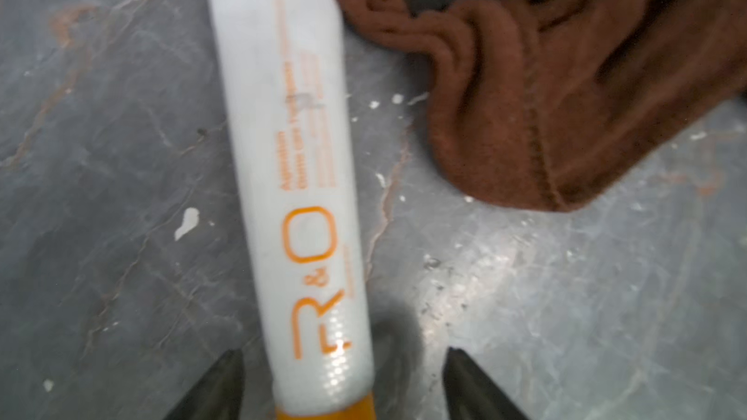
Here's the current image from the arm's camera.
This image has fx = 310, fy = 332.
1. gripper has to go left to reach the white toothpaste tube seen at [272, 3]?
yes
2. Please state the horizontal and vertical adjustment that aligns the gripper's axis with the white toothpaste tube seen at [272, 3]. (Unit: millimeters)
23 mm to the left, 92 mm up
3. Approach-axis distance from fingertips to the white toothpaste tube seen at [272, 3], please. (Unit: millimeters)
roughly 55 mm
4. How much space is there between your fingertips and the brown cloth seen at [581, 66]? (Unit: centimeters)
roughly 12.7 cm
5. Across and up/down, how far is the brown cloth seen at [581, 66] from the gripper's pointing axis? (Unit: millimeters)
87 mm to the right, 73 mm up
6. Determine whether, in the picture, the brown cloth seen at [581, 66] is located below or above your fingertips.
above
